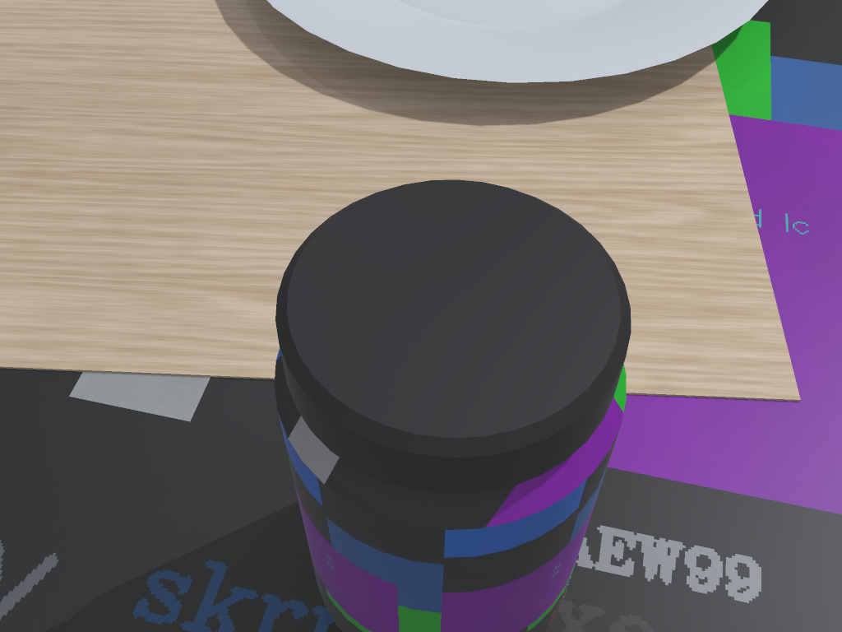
Q: Can you tell how far the spot at <554, 435> is from the camera in centimeters?
A: 12.9cm
Q: Camera distance of the jar @ <449, 404> in centimeters?
A: 13.0cm
Q: Going by depth from the camera, is the spot at <269, 360> the nearer one relative to the spot at <410, 518>? (yes/no)
A: no
Q: Is distance camera to the spot at <608, 427> smaller than 25cm? (yes/no)
A: yes
Q: Measure the straight-line distance from the spot at <554, 435> to the jar @ <449, 404>. Give it in centimeters.
A: 1.6cm
